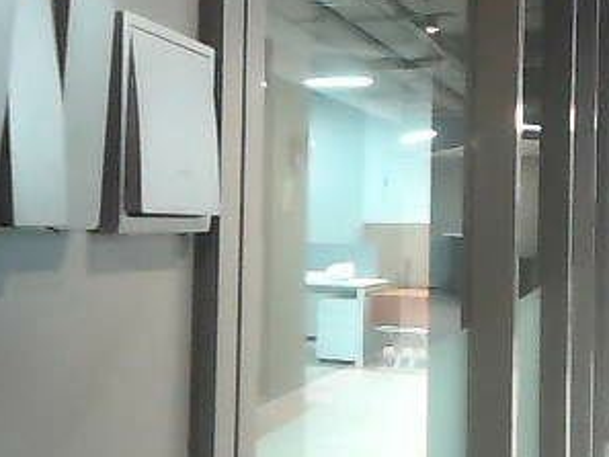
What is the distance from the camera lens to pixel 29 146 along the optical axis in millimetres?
290

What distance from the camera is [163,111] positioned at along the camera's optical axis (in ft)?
1.206

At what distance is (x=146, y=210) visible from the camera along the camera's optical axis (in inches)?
14.00

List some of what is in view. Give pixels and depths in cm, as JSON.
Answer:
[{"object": "grey rectangular wall switch panel", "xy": [52, 87], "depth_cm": 30.0}]

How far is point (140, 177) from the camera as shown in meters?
0.352

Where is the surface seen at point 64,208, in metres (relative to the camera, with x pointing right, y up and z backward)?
(-0.080, 0.007, -0.309)

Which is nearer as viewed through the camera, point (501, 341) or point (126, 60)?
point (126, 60)

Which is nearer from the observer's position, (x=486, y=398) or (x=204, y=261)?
(x=204, y=261)

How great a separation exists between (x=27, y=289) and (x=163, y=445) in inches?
4.79

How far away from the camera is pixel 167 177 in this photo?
37.1 cm

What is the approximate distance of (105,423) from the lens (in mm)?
366

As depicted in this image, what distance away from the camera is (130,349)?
38.2 centimetres

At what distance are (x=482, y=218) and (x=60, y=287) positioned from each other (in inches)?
38.88

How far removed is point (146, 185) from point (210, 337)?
103mm

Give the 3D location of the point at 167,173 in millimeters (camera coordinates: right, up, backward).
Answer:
(-55, 22, -371)

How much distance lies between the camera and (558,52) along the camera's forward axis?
188.4 cm

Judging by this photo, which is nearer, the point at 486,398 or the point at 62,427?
the point at 62,427

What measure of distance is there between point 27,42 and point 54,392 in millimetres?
125
